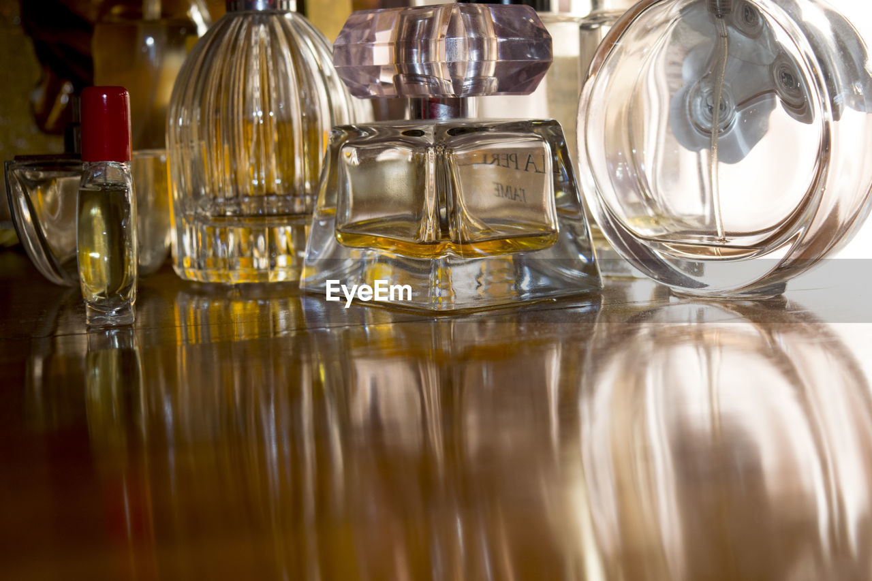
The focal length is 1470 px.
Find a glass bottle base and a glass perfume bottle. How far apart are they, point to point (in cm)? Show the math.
Glass bottle base: at (449, 275), depth ≈ 34.0 cm
Glass perfume bottle: at (107, 210), depth ≈ 33.4 cm
Difference in the image plane ≈ 7.9 cm
Depth difference = 34.0 - 33.4 = 0.6 cm
Straight-line distance = √(difference in the image plane² + depth difference²) = √(7.9² + 0.6²) = 7.9 cm
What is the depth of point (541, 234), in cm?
34.8
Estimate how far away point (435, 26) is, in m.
0.338
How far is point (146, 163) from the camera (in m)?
0.404
